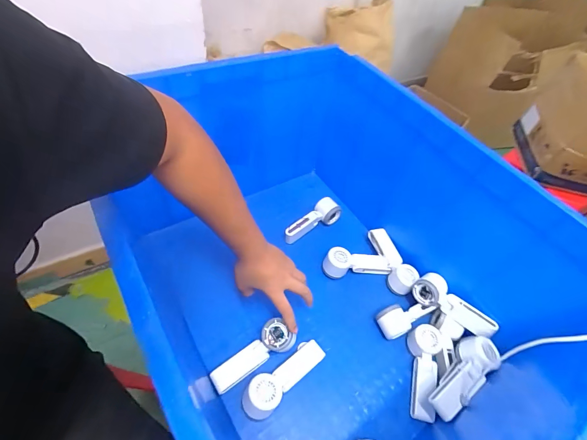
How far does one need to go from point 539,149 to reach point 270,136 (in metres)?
0.78

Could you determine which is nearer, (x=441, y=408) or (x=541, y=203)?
(x=541, y=203)

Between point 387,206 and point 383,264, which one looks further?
point 387,206

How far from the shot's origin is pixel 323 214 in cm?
78.1

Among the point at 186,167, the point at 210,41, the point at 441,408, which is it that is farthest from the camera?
the point at 210,41

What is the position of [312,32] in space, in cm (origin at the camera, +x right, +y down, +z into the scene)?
(8.7, -82.4, 136.0)

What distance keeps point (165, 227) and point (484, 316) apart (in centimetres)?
70.6

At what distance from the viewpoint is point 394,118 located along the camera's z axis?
639 millimetres

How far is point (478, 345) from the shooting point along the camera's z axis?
1.781ft

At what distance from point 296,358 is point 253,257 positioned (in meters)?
0.22

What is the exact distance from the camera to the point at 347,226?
809mm

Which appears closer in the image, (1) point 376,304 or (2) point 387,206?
(1) point 376,304

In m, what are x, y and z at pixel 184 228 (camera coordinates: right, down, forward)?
(-0.252, 0.020, 0.737)

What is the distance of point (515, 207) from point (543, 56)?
4.756ft

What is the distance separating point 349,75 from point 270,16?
2.579 feet

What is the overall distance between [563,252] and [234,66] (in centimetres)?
62.2

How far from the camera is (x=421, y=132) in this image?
599mm

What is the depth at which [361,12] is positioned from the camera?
132.2 centimetres

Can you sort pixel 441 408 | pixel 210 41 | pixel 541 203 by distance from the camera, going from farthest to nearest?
pixel 210 41, pixel 441 408, pixel 541 203

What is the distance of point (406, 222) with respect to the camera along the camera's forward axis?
76.9 centimetres

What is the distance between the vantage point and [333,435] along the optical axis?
52.6 cm

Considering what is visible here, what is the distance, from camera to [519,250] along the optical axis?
1.667ft

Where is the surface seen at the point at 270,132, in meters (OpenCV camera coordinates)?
(-0.057, -0.225, 0.801)
